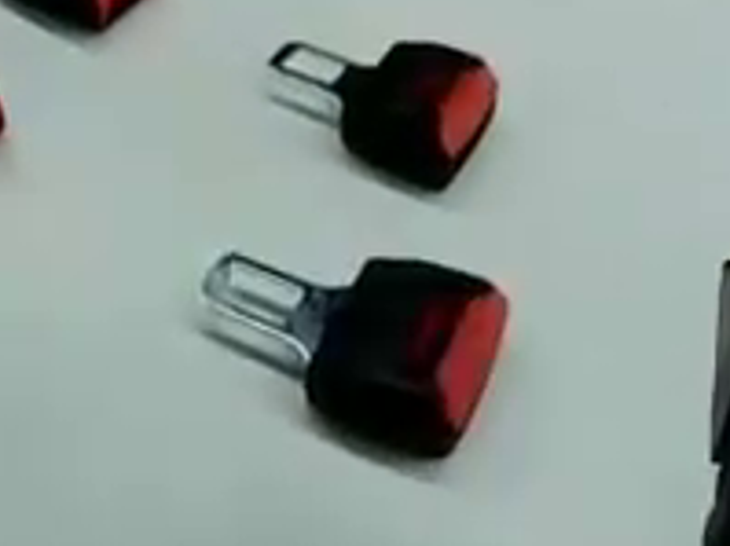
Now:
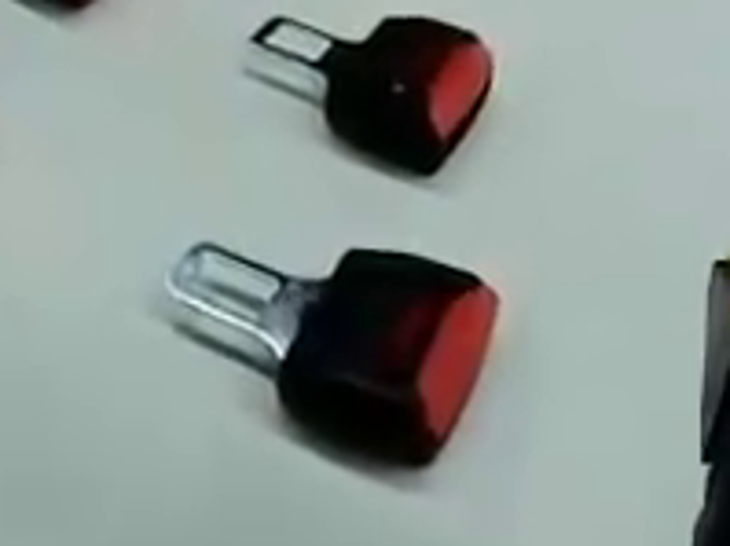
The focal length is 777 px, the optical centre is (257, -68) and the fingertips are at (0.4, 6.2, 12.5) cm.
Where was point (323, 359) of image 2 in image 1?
[350, 361]
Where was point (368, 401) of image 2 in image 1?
[395, 394]
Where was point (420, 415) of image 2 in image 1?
[440, 409]
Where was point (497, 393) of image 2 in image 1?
[507, 395]
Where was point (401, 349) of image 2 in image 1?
[419, 353]
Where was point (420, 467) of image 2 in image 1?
[438, 459]
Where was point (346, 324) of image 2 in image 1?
[369, 328]
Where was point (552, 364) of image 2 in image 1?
[559, 372]
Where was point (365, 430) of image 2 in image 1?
[388, 426]
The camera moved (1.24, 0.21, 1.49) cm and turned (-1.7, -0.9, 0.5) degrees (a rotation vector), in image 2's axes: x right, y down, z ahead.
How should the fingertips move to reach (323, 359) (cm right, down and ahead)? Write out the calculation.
In image 1: (350, 361)
Lens distortion: too large to triangulate
Depth ≈ 17.6 cm
Right of the camera ≈ 1.7 cm
Down from the camera ≈ 10.9 cm
From the fingertips = (right, down, depth) - fingertips = (1.7, 10.9, 17.6) - (0.4, 6.2, 12.5) = (1.3, 4.7, 5.1) cm
Would the fingertips close on that exact spot? no
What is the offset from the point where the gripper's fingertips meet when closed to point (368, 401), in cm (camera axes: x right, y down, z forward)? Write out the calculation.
In image 1: (395, 394)
Lens distortion: too large to triangulate
Depth ≈ 16.5 cm
Right of the camera ≈ 2.8 cm
Down from the camera ≈ 11.6 cm
From the fingertips = (right, down, depth) - fingertips = (2.8, 11.6, 16.5) - (0.4, 6.2, 12.5) = (2.4, 5.4, 4.0) cm
Would the fingertips close on that exact spot? no
